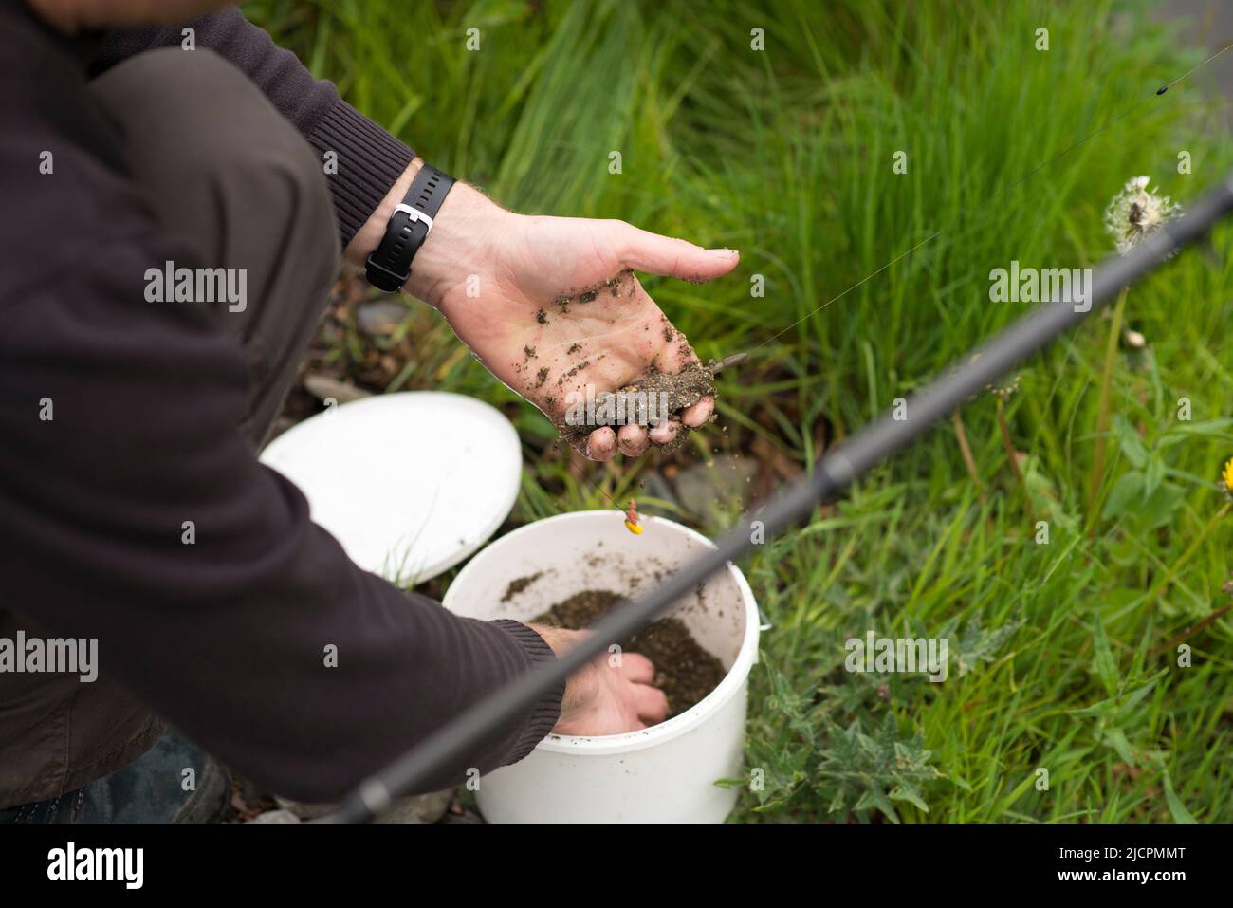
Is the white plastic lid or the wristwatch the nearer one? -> The wristwatch, I think.
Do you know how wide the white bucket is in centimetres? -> Around 20.0 centimetres, I'd say.
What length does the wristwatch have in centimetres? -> Around 8.2 centimetres, longest side.
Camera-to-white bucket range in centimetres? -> Estimated at 103.7 centimetres.
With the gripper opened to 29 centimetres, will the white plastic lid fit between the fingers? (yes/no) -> Yes.
